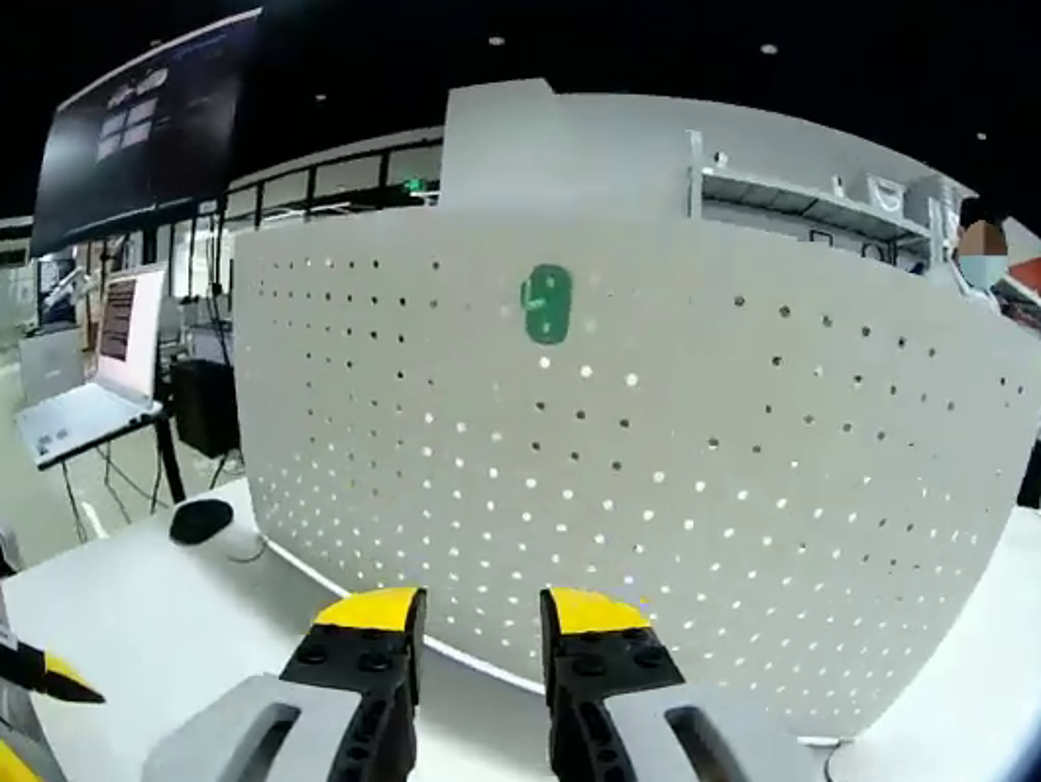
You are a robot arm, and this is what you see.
| required jaw opening for the mounted hook @ (547, 303) | 3 cm |
| distance camera to the mounted hook @ (547, 303) | 23 cm |
| direct distance the mounted hook @ (547, 303)–the plate @ (708, 502) | 15 cm |
| the plate @ (708, 502) distance to camera | 20 cm |
